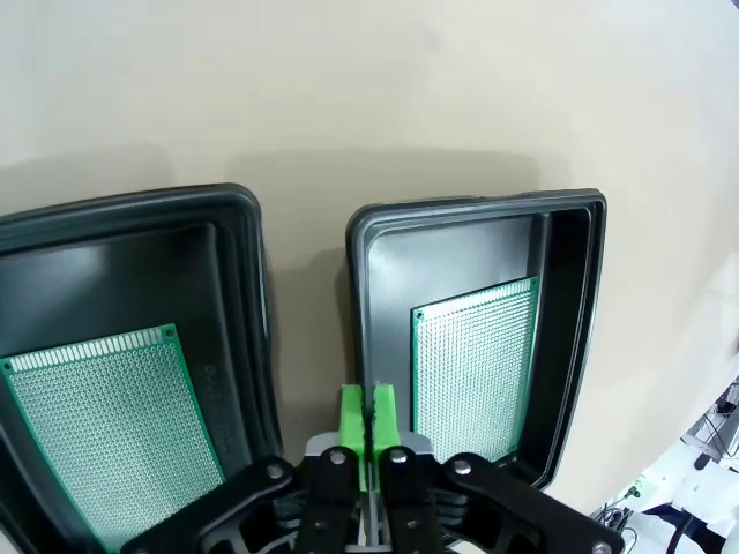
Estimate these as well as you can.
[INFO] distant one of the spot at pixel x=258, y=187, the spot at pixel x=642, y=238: the spot at pixel x=642, y=238
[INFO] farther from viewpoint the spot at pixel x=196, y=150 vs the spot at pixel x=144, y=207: the spot at pixel x=196, y=150
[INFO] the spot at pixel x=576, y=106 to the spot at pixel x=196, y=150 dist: 0.19 meters
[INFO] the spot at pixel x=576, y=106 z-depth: 0.20 meters
